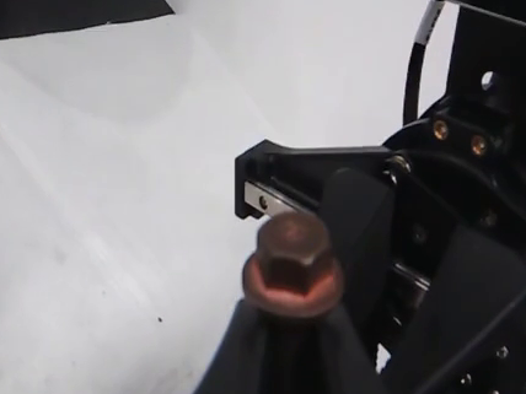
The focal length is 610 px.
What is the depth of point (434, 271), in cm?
16.3
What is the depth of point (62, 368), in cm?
35.0
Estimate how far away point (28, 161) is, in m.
0.435
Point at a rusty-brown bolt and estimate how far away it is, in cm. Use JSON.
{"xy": [293, 279], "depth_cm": 9.8}
